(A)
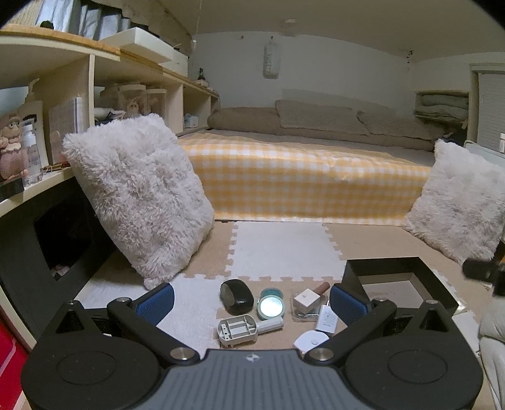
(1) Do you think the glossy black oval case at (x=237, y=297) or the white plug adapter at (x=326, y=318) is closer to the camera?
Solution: The white plug adapter
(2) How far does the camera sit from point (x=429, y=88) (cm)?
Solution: 145.4 centimeters
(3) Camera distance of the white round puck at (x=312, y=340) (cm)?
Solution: 33.3 centimeters
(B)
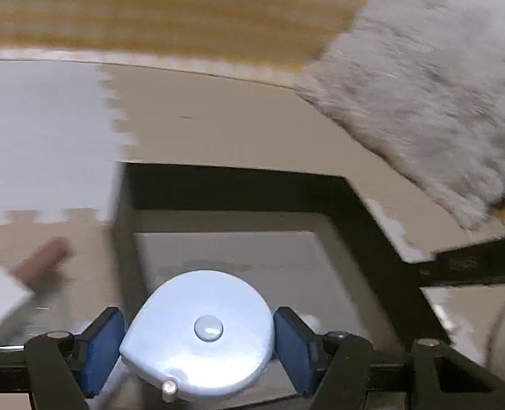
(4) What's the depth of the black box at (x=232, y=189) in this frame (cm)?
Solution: 31.8 centimeters
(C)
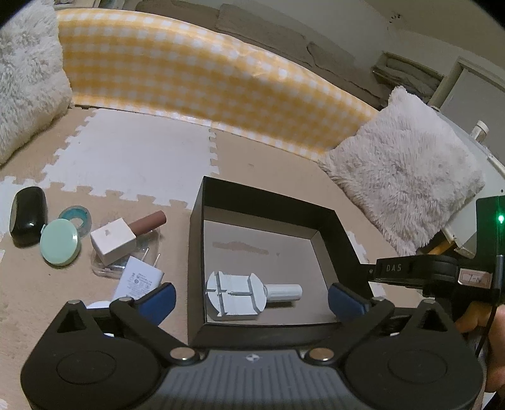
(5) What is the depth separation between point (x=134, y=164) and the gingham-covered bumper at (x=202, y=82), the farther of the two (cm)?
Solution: 8.7 centimeters
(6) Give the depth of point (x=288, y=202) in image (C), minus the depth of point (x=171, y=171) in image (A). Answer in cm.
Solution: -18.5 centimeters
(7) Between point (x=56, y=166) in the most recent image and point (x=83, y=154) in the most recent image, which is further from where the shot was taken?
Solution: Point (x=83, y=154) in the most recent image
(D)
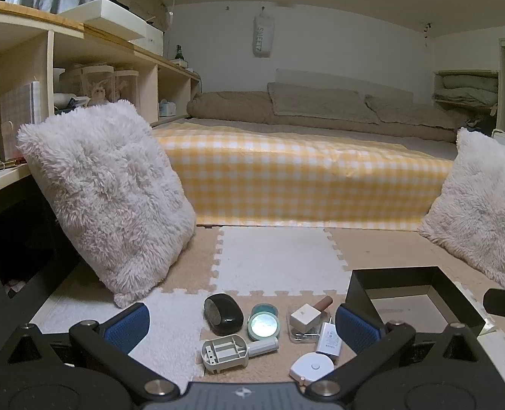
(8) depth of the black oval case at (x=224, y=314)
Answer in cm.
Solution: 40.2 centimeters
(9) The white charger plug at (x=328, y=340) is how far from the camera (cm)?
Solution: 34.9 centimeters
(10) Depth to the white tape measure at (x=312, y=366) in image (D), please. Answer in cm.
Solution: 31.9 centimeters
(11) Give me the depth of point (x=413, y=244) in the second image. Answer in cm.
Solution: 45.6 centimeters
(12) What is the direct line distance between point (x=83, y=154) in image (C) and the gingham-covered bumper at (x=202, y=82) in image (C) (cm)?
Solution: 28.2 centimeters
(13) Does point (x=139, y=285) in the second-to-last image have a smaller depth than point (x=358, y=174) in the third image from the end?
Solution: Yes
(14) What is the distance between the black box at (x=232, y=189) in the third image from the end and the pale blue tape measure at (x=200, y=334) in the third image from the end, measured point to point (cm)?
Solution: 19.5 centimeters
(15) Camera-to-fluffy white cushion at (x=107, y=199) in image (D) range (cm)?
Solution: 41.7 centimeters
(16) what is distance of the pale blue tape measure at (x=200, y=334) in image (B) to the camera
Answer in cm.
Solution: 13.1 centimeters
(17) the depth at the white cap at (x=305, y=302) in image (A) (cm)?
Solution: 38.3 centimeters
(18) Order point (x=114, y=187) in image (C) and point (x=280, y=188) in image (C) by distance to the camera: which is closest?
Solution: Point (x=114, y=187) in image (C)
